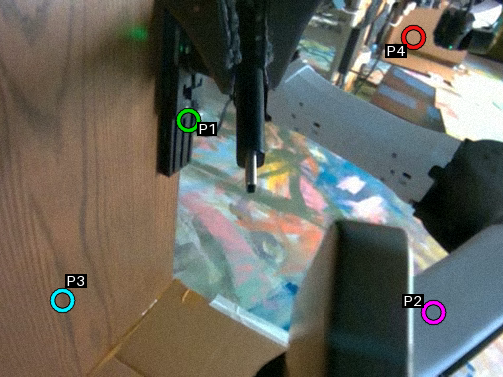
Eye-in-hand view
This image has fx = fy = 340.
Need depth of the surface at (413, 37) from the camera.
Approx. 138.4 inches

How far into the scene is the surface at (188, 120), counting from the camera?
Approx. 20.8 inches

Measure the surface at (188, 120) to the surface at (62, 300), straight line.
Approx. 12.2 inches

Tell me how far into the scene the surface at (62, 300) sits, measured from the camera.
Approx. 18.4 inches

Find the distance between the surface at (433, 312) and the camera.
Approx. 8.4 inches

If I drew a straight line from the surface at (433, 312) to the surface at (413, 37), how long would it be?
Approx. 158.5 inches

